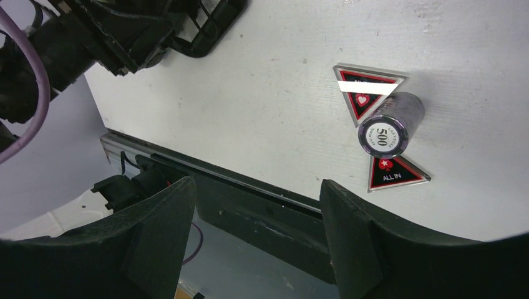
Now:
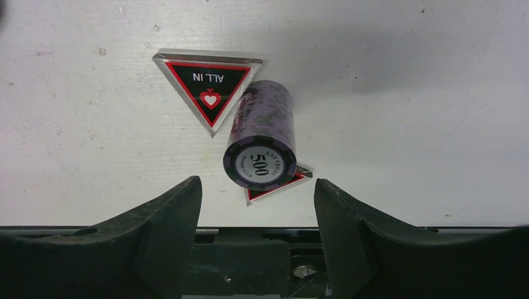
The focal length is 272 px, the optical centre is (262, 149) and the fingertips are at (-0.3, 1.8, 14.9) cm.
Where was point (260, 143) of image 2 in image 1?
[386, 120]
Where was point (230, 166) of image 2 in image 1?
[362, 133]
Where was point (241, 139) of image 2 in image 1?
[373, 117]
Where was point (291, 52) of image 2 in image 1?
[430, 74]
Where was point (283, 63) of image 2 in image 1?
[423, 82]
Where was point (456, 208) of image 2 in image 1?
out of view
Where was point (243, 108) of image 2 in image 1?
[382, 104]
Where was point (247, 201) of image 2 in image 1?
[368, 189]
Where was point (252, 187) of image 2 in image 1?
[373, 153]
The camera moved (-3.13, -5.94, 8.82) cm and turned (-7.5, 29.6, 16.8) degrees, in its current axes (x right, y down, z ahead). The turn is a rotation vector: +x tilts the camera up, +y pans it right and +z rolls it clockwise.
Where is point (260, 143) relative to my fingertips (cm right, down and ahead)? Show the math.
In image 1: (386, 120)
Lens distortion: small
Corrected for the turn = (386, 120) rotated by (7.5, -29.6, -16.8) degrees = (223, 74)
Disparity in y = 74 - 143 = -69 px
Pixels from centre = 74 - 149 = -75 px
Depth = (focal length * move down - pixels from centre * move ahead) / disparity = (272 * (-5.94) - (-75) * 8.82) / (-69) = (-1615.68 - (-661.5)) / (-69) = -954.18 / (-69) = 13.8 cm
Right of the camera = (x - centre x) * depth / focal length = (260 - 262) * 13.8 / 272 = -0.1 cm
Down from the camera = (y - centre y) * depth / focal length = (143 - 149) * 13.8 / 272 = -0.3 cm
From the fingertips = (right, down, depth) - fingertips = (-0.1, -0.3, 13.8) - (-0.3, 1.8, 14.9) = (0.2, -2.1, -1.1) cm
Would the fingertips close on that exact spot? no
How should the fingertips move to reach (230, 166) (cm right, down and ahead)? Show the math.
In image 1: (362, 133)
Lens distortion: small
Corrected for the turn = (362, 133) rotated by (7.5, -29.6, -16.8) degrees = (205, 91)
Disparity in y = 91 - 166 = -75 px
Pixels from centre = 91 - 149 = -58 px
Depth = (focal length * move down - pixels from centre * move ahead) / disparity = (272 * (-5.94) - (-58) * 8.82) / (-75) = (-1615.68 - (-511.56)) / (-75) = -1104.12 / (-75) = 14.7 cm
Right of the camera = (x - centre x) * depth / focal length = (230 - 262) * 14.7 / 272 = -1.7 cm
Down from the camera = (y - centre y) * depth / focal length = (166 - 149) * 14.7 / 272 = 0.9 cm
From the fingertips = (right, down, depth) - fingertips = (-1.7, 0.9, 14.7) - (-0.3, 1.8, 14.9) = (-1.4, -0.9, -0.2) cm
Would the fingertips close on that exact spot? maybe
